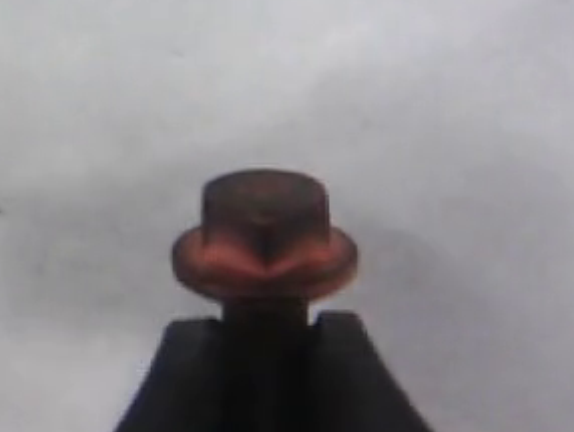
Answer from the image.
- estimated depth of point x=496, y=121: 0.143 m.
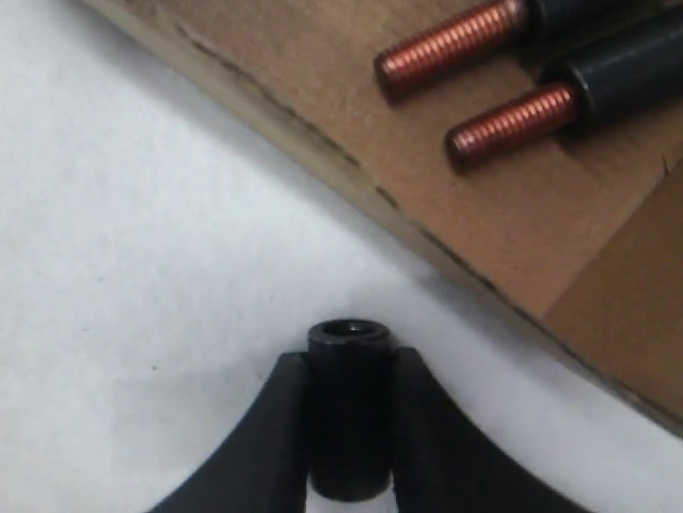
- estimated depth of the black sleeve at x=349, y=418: 0.104 m.
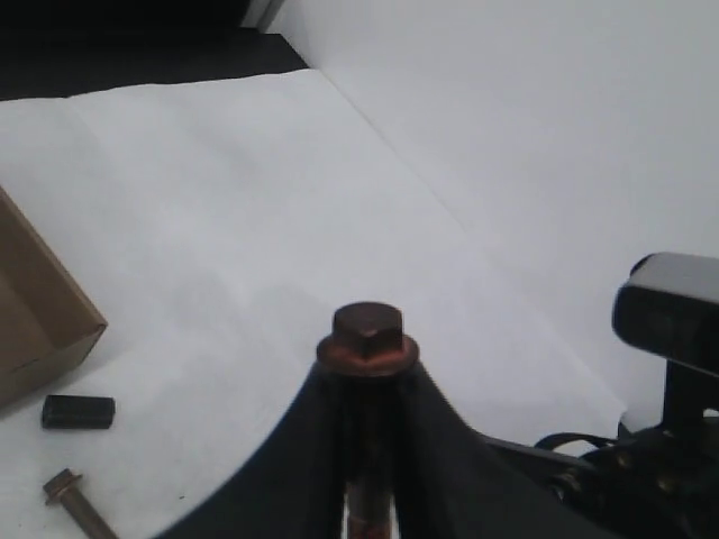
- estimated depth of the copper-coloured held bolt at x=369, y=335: 0.095 m.
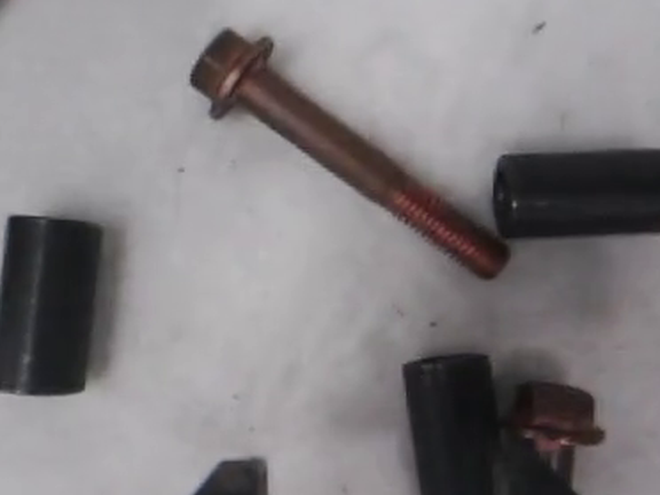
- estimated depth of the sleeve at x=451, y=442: 0.161 m.
